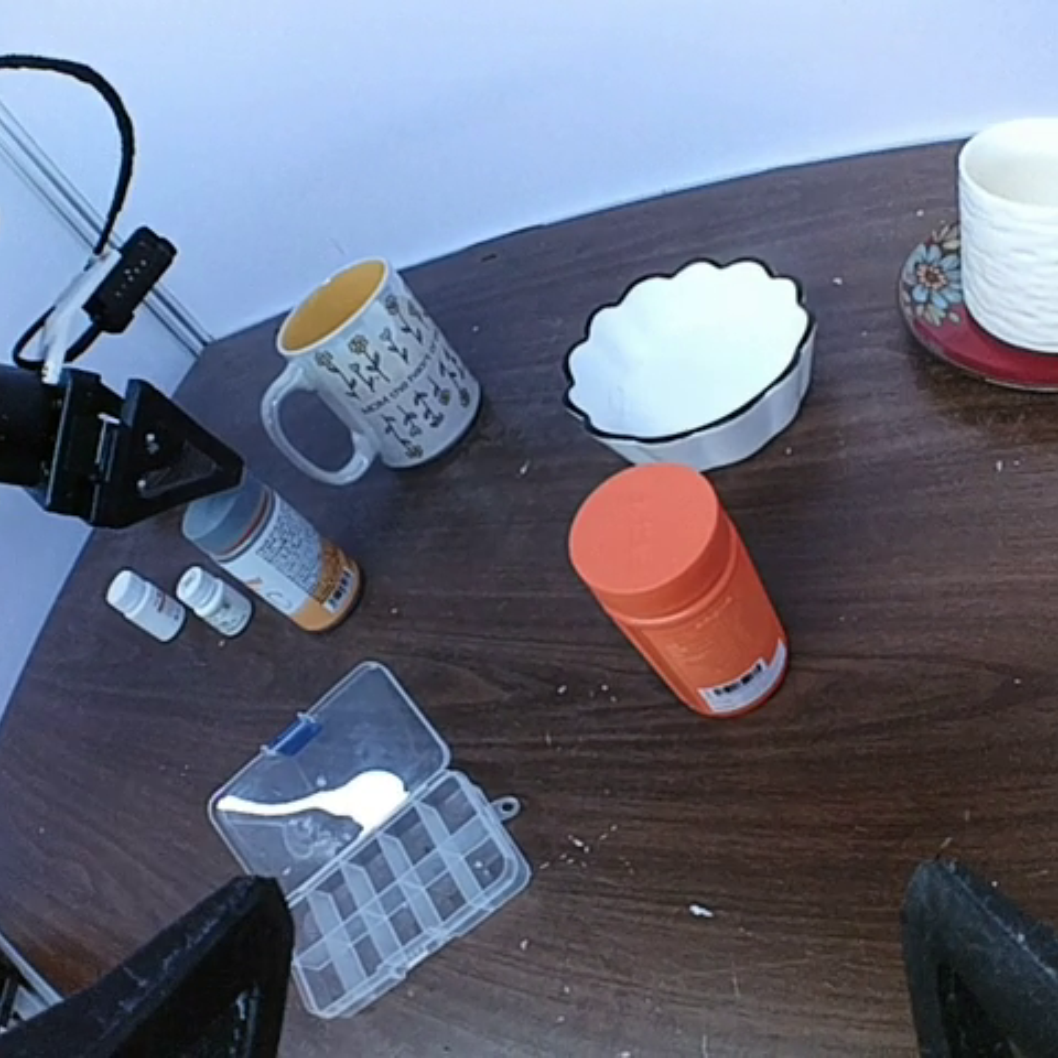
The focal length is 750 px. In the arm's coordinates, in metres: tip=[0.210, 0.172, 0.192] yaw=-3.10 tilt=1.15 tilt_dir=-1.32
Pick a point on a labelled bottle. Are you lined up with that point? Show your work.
Labelled bottle: at (664, 560)
Going straight down, the gripper lands at: (821, 979)
Error right in the picture ~ -0.012 m
Error up in the picture ~ 0.120 m
Picture right, in the arm's axes = (cos(yaw), sin(yaw)) = (cos(-3.10), sin(-3.10)) = (-0.999, -0.042)
Picture up, in the arm's axes = (-sin(yaw), cos(yaw)) = (0.042, -0.999)
Move = error right * picture right + error up * picture up = -0.012 * (-0.999, -0.042) + 0.120 * (0.042, -0.999) = (0.017, -0.119) m
Goal = tip + move = (0.210, 0.172) + (0.017, -0.119) = (0.227, 0.053) m
Distance to move = sqrt(0.017**2 + (-0.119)**2) = 0.120 m
Lined up (within 0.02 m)? 0.120 >= 0.02, so no
